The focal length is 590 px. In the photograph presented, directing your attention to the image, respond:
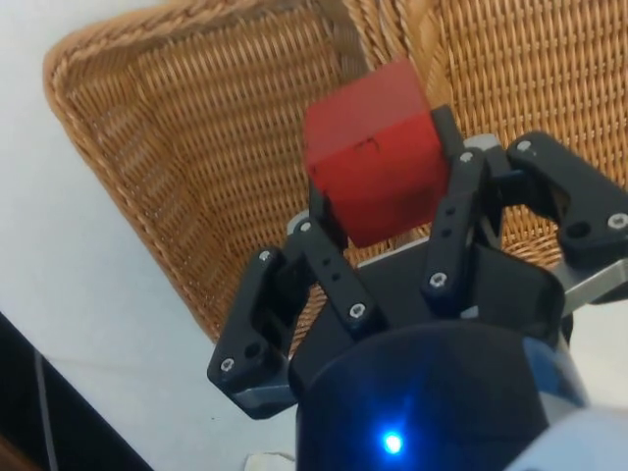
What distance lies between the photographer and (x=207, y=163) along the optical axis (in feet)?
1.448

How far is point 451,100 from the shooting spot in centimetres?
39.8

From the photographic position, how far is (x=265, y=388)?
0.163 meters

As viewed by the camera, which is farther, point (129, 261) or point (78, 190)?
point (129, 261)

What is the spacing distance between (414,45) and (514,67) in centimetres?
9.7

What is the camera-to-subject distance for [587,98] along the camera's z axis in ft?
1.303

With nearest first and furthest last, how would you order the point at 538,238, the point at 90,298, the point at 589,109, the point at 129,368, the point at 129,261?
the point at 589,109 < the point at 538,238 < the point at 129,261 < the point at 90,298 < the point at 129,368

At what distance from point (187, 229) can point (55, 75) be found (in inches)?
5.95

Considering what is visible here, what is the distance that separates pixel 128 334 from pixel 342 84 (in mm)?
342

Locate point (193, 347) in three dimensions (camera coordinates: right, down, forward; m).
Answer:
(-0.123, 0.103, 0.604)

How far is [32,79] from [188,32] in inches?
4.73

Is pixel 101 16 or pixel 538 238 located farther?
pixel 538 238

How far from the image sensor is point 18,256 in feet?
1.717

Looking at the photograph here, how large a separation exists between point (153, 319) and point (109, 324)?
0.147 feet

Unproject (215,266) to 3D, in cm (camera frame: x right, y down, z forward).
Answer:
(-8.2, 1.7, 48.7)

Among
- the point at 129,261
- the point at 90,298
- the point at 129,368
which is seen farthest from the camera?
the point at 129,368

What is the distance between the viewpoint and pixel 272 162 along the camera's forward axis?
0.440m

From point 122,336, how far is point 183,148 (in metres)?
0.246

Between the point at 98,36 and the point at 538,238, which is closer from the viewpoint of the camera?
the point at 98,36

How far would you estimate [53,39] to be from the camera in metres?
0.390

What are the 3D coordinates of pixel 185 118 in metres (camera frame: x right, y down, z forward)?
(-0.090, -0.089, 0.416)

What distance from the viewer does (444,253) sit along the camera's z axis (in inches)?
5.59

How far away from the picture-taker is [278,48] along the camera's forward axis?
1.253ft
